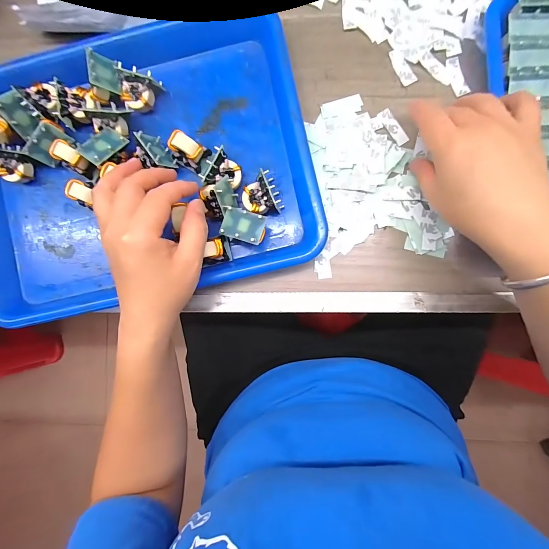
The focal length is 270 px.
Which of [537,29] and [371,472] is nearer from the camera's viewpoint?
[371,472]

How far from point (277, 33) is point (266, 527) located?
37.9cm

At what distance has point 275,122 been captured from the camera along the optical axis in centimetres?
27.4

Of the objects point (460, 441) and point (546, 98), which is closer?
point (546, 98)

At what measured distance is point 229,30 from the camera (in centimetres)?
27.3

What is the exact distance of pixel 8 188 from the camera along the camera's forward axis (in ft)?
0.927

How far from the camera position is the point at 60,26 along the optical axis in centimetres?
26.3

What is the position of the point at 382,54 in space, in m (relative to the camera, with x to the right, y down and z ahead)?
(0.107, -0.217, 0.269)

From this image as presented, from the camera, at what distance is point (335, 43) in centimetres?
27.4

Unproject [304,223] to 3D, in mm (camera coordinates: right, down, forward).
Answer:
(30, -50, 269)

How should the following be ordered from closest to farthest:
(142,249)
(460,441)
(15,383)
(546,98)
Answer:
(142,249)
(546,98)
(460,441)
(15,383)

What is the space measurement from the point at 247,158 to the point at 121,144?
116 millimetres

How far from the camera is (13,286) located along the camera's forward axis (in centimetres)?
27.6

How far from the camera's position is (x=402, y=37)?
0.266 meters

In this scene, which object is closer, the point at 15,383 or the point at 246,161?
the point at 246,161

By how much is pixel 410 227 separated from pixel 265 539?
10.38 inches

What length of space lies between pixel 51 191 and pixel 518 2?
0.464 meters

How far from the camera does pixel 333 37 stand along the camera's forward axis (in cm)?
27.4

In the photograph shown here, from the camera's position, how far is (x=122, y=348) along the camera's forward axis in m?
0.228

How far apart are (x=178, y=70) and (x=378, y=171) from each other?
0.741 ft

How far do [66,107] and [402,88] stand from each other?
324 mm

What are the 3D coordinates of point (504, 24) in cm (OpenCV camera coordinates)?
(20.0, -21.7, 23.7)

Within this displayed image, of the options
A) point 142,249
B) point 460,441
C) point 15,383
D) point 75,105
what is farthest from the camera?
point 15,383
